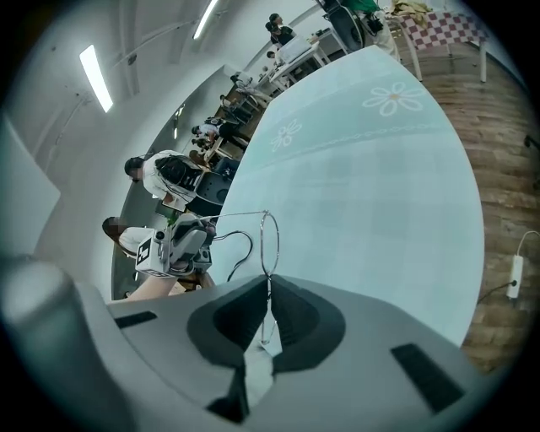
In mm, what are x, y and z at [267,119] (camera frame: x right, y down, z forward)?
(-10, -549, 643)

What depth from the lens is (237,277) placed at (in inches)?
13.17

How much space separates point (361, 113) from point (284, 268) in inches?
15.51

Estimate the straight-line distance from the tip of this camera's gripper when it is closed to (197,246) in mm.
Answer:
138

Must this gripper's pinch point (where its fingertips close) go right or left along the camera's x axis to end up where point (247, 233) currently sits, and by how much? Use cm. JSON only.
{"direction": "left", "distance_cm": 5.9}

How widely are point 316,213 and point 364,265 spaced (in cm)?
12.2

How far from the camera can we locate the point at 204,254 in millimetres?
264

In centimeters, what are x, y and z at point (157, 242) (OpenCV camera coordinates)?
(-22.6, 5.9, 20.5)

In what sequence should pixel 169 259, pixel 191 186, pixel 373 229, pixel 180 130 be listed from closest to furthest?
1. pixel 373 229
2. pixel 169 259
3. pixel 191 186
4. pixel 180 130

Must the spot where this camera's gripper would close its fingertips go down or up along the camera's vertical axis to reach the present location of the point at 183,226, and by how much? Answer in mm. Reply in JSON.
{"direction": "up", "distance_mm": 28}

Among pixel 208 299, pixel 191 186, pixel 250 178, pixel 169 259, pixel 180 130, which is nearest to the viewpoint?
pixel 208 299

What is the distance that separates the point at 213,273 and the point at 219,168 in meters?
2.137

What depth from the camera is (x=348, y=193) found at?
198 millimetres

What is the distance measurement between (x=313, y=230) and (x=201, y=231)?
7.49 inches

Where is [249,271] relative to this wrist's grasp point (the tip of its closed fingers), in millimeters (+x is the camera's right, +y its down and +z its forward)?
(-45, 96, 204)

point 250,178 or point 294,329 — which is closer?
point 294,329

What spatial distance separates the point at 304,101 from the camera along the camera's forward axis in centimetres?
42.4

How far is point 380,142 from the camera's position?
0.172 m

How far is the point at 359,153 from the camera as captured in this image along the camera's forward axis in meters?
0.199

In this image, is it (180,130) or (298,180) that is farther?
(180,130)

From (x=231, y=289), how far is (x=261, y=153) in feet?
1.770

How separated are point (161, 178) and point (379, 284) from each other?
1451 millimetres

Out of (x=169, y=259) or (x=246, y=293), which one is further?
(x=169, y=259)

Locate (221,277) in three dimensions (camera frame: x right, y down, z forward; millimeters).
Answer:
(-165, 219, 396)

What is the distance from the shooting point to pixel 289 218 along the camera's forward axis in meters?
0.279

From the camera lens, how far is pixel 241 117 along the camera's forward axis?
361.5 cm

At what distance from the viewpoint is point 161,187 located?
100.6cm
